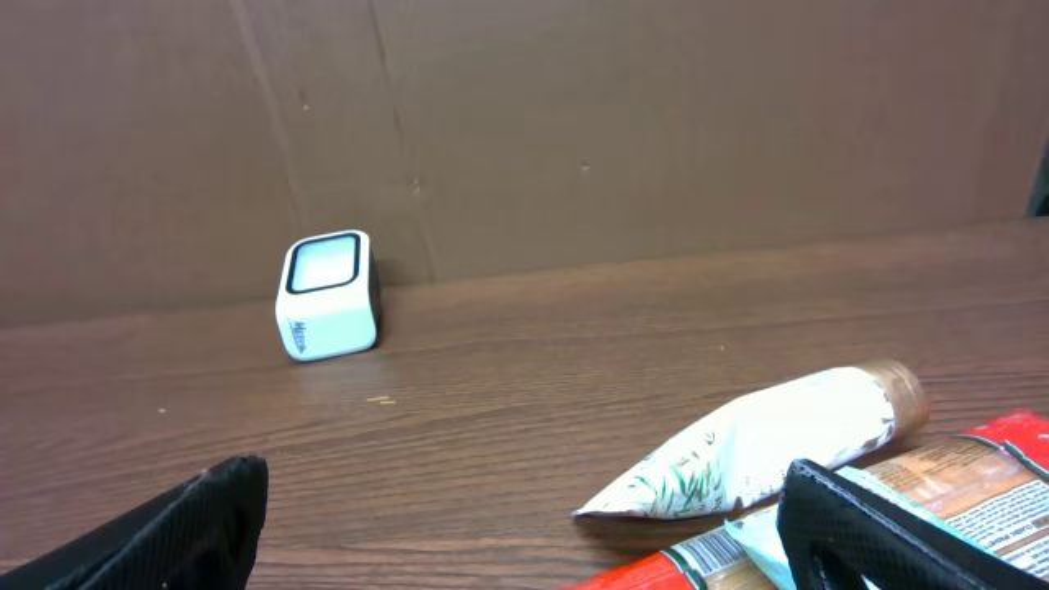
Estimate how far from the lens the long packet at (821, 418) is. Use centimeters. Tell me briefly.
The long packet at (821, 418) is at a depth of 29.4 cm.
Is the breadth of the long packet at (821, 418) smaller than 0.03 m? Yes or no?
no
